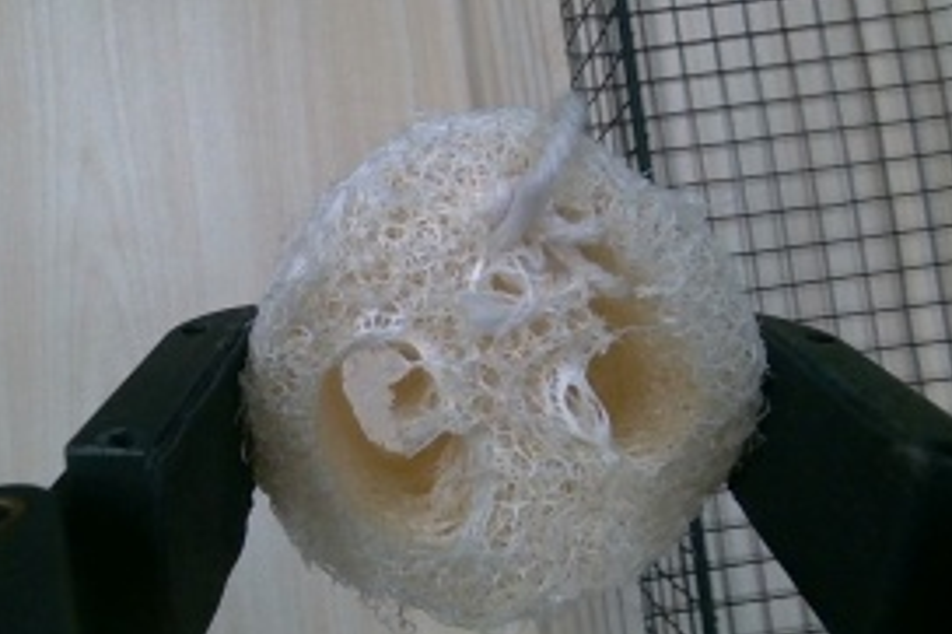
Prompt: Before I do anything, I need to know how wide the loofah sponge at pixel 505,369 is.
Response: 49 mm.

